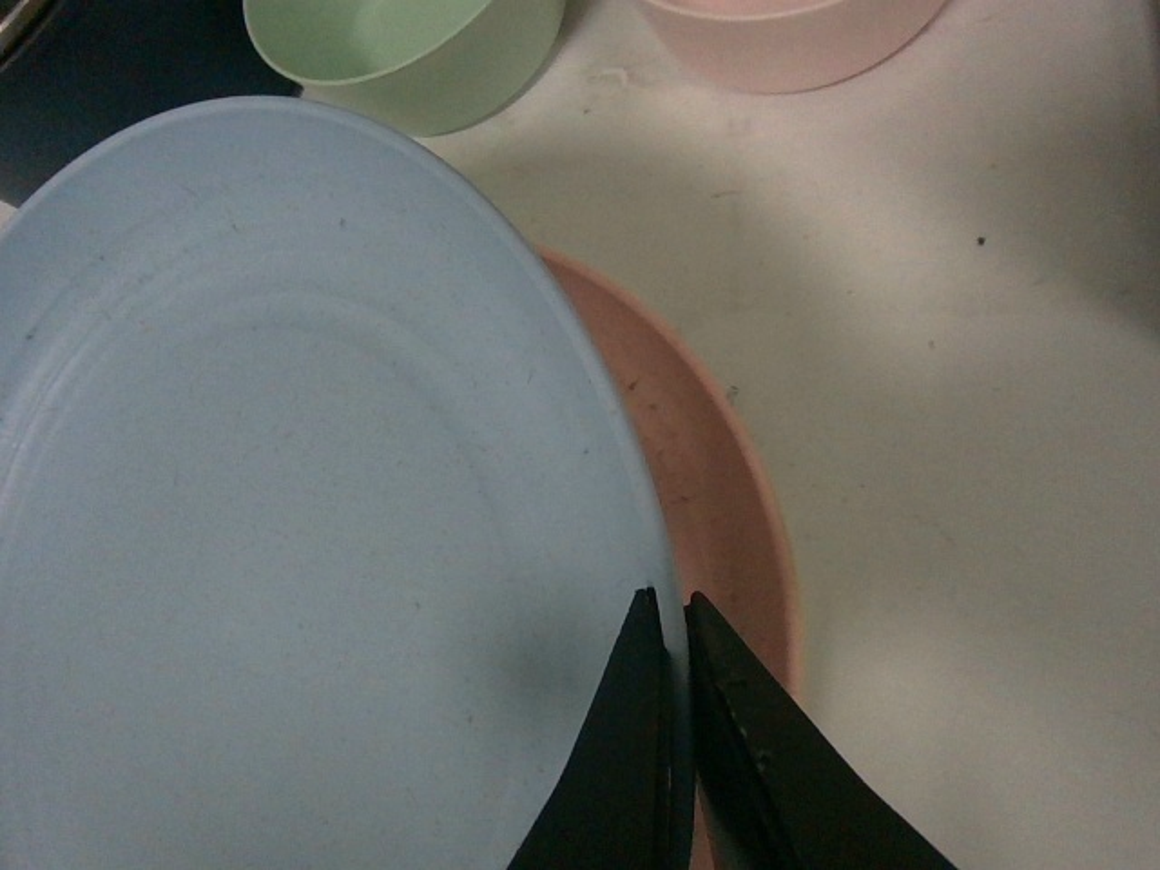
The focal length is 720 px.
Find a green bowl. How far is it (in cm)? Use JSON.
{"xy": [428, 67], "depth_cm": 22.3}
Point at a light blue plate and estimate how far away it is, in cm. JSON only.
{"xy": [332, 530], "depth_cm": 13.8}
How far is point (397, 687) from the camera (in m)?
0.127
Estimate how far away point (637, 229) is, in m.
0.229
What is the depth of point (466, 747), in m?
0.121
